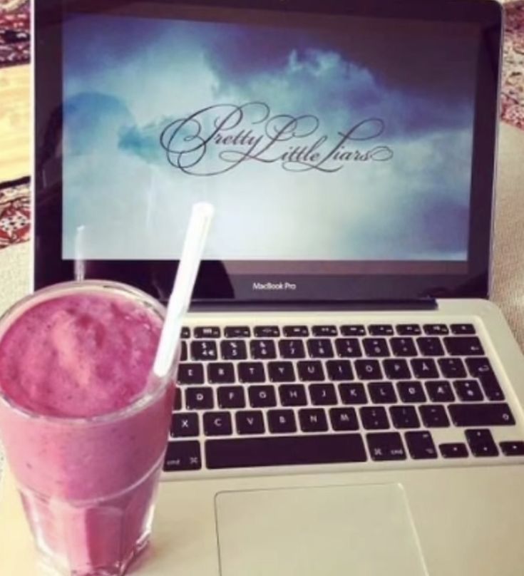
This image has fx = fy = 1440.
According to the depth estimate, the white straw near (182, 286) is 721 millimeters from the camera.
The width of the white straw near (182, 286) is 10 millimeters.
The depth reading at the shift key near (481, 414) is 910 millimeters.
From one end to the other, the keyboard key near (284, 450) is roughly 95 millimeters.
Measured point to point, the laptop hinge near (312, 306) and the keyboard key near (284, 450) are 140 millimeters apart.
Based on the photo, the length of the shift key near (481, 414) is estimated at 40 millimeters.
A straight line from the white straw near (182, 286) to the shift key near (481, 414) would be 272 millimeters long.
